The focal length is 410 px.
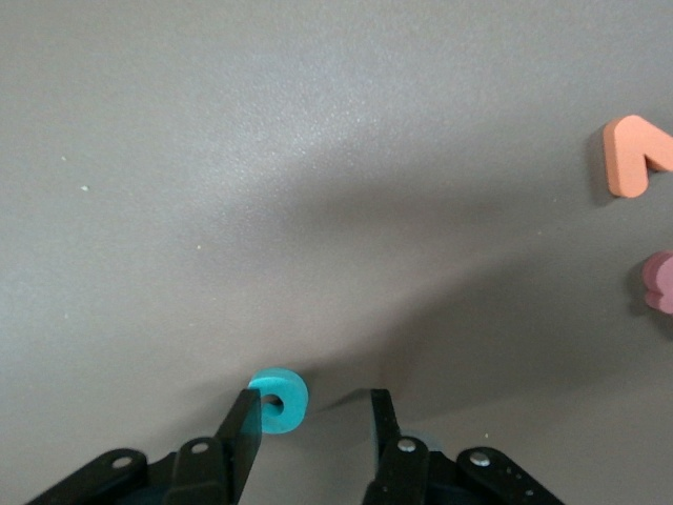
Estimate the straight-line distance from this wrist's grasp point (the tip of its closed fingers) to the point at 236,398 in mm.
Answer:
32

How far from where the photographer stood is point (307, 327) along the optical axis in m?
0.157

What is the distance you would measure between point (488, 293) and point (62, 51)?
17.5 centimetres

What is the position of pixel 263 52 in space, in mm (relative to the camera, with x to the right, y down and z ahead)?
(-26, -70, 138)

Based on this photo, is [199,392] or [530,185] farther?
[199,392]

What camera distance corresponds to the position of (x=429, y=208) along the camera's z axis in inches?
5.69

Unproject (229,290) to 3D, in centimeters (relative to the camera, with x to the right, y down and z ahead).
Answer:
(-4.2, 1.3, 15.6)

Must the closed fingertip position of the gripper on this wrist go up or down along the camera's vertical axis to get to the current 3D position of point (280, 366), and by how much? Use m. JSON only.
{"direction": "up", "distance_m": 0.019}

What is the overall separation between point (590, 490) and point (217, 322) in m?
0.164

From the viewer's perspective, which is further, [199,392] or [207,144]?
[199,392]

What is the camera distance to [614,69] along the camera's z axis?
131 mm

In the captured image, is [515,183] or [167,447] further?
[167,447]

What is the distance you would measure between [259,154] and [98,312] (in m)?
0.091

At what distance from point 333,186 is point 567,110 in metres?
0.082

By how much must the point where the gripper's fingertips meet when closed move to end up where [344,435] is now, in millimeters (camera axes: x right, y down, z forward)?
(12, 10, 1)

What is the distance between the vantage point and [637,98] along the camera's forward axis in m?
0.133

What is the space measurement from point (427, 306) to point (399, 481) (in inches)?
2.75

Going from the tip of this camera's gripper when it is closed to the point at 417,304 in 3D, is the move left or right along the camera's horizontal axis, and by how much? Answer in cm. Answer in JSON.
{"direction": "right", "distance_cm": 3.9}

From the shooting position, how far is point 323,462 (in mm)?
168

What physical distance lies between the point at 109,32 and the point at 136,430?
155 mm

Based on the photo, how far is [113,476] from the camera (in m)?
0.101

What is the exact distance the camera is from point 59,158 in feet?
0.493

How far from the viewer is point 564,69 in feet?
0.435

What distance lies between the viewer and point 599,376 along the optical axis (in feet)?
0.501

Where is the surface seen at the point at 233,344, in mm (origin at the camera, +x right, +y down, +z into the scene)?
(-42, 34, 160)
